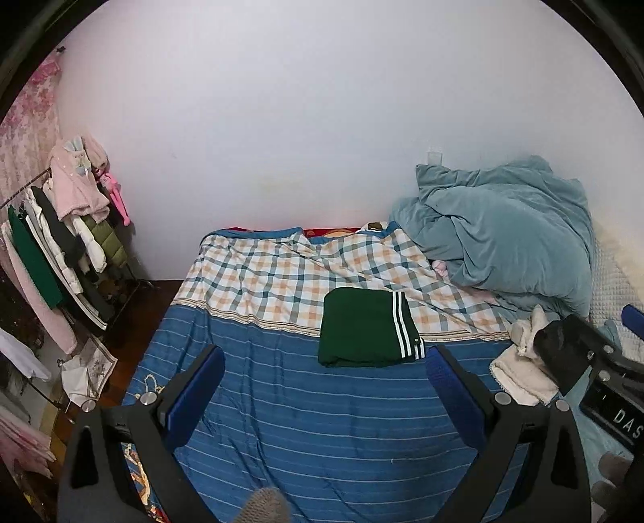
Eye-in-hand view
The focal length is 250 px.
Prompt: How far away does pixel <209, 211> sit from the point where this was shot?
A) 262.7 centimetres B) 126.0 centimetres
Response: B) 126.0 centimetres

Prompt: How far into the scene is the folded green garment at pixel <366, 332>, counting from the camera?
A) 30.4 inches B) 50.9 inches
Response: A) 30.4 inches

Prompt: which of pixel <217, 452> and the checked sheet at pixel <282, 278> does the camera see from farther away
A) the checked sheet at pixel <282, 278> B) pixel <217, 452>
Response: A) the checked sheet at pixel <282, 278>

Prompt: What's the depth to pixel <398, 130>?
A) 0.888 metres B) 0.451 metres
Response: A) 0.888 metres

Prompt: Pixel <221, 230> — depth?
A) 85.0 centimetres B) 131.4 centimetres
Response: B) 131.4 centimetres

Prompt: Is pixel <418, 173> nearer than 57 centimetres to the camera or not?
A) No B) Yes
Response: A) No

